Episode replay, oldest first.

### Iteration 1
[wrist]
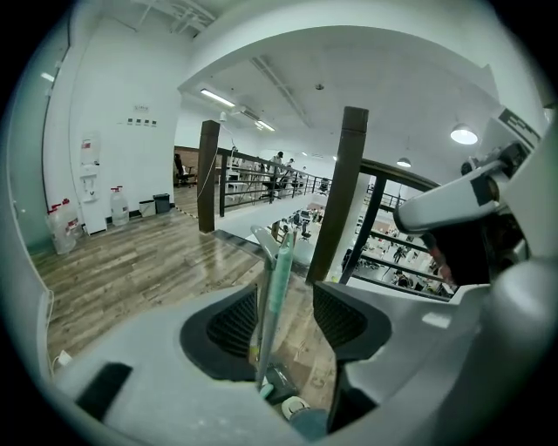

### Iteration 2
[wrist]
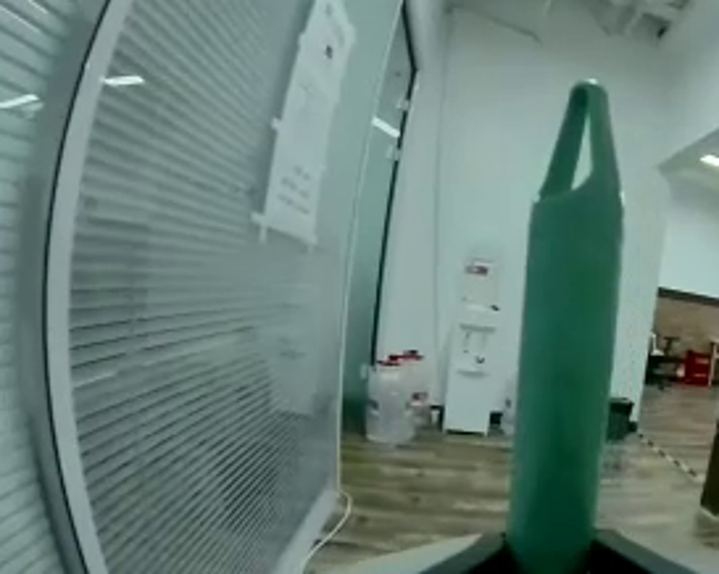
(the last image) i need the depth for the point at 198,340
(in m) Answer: 0.81 m.
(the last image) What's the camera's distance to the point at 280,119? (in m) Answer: 0.97 m.
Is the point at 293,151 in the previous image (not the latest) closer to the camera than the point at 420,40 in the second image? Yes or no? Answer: No.
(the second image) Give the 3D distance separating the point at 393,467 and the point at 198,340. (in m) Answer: 1.54 m.
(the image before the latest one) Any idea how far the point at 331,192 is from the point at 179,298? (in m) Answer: 1.19 m.
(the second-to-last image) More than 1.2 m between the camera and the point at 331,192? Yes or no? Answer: No.
